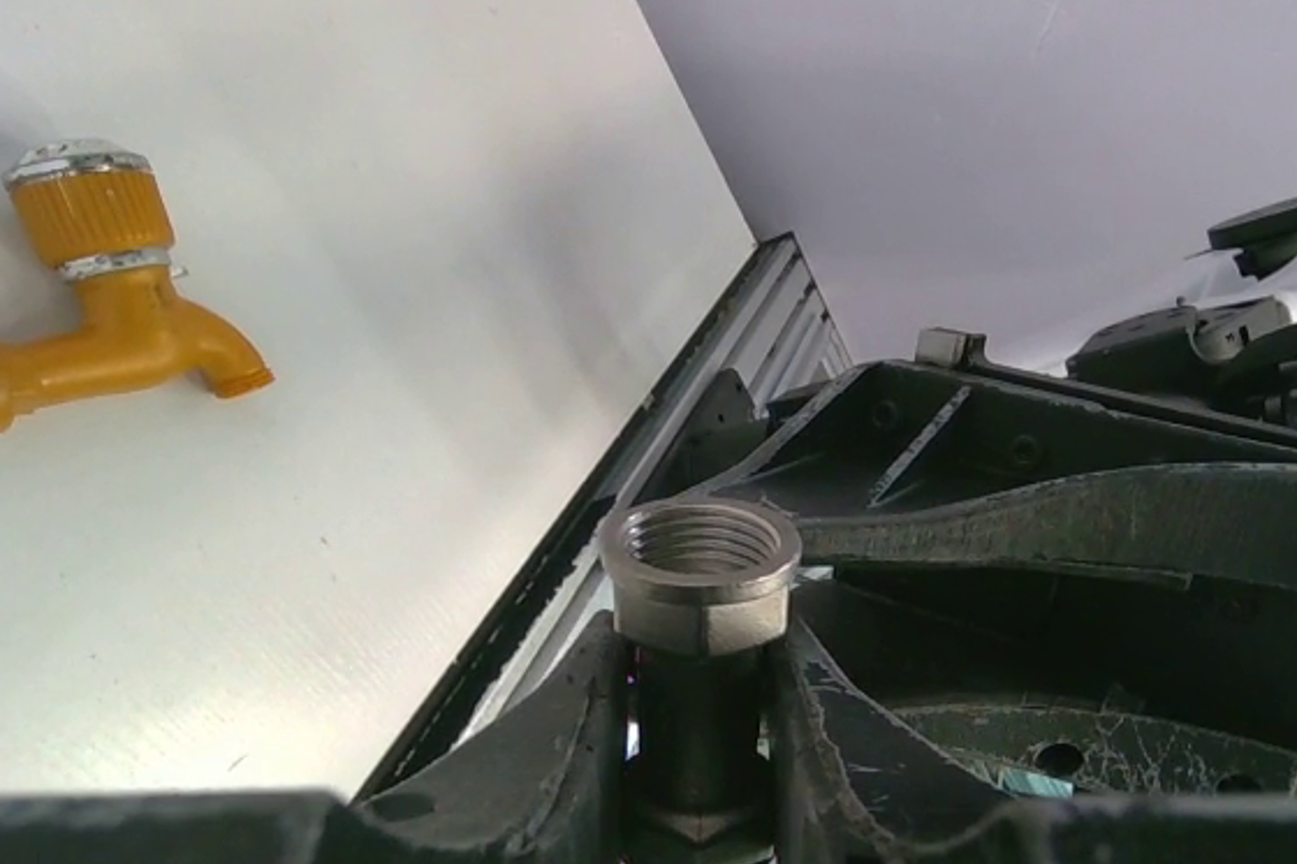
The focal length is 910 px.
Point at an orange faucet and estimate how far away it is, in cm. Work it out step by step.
Pixel: (105, 290)
Endpoints: (76, 143), (117, 393)
Size in the image = √((117 − 76)² + (393 − 143)²) = 253 px
Real size ≈ 7.3 cm
Depth = focal length × real size ÷ size in the image = 910 × 7.3 ÷ 253 = 26.3 cm
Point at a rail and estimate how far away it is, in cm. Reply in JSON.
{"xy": [640, 469], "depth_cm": 51.0}
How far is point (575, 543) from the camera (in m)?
0.46
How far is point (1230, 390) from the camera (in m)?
0.25
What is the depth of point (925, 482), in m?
0.17
